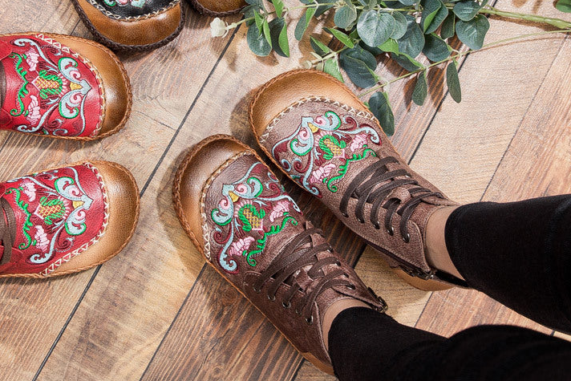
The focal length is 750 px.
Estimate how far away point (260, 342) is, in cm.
68.5
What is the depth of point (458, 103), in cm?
69.9
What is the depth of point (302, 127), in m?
0.672
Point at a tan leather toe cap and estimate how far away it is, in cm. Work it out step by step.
Pixel: (115, 217)
Edges: (89, 268), (127, 169)
Apparent size = √((127 - 89)² + (268 - 169)²) = 106 px
Physical size ≈ 9.5 cm
Distance from the camera = focal length · physical size / apparent size = 750 · 9.5 / 106 = 67.2 cm
